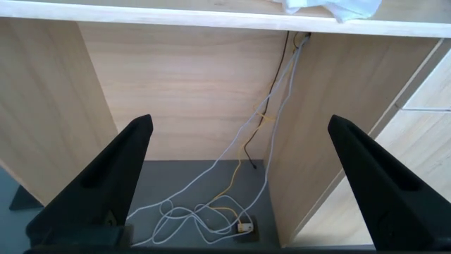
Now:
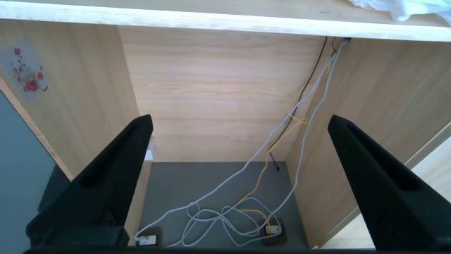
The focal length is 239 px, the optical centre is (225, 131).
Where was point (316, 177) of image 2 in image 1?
[285, 174]
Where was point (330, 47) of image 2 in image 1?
[291, 44]
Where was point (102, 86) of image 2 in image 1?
[55, 82]
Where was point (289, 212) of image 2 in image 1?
[263, 209]
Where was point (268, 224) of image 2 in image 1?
[239, 221]
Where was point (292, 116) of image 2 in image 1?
[260, 114]
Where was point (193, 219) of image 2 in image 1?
[165, 217]
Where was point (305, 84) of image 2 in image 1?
[273, 81]
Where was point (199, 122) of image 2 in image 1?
[171, 120]
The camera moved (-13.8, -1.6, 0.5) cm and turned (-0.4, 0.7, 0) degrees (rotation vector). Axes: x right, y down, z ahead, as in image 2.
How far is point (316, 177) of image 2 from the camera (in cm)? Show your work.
Match in image 1: (285, 174)
Lens distortion: small
With the camera's turn undone = (285, 174) rotated by (0.4, -0.7, 0) degrees = (282, 172)
Shift in x = 282 - 316 = -34 px
Pixels from centre = 282 - 225 = 57 px
Depth = (focal length * move right - pixels from centre * move ahead) / shift = (239 * (-13.8) - 57 * 0.5) / (-34) = (-3298.2 - 28.5) / (-34) = -3326.7 / (-34) = 97.8 cm
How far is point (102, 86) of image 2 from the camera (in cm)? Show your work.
Match in image 1: (55, 82)
Lens distortion: small
With the camera's turn undone = (55, 82) rotated by (0.4, -0.7, 0) degrees = (50, 80)
Shift in x = 50 - 102 = -52 px
Pixels from centre = 50 - 225 = -175 px
Depth = (focal length * move right - pixels from centre * move ahead) / shift = (239 * (-13.8) - (-175) * 0.5) / (-52) = (-3298.2 - (-87.5)) / (-52) = -3210.7 / (-52) = 61.7 cm
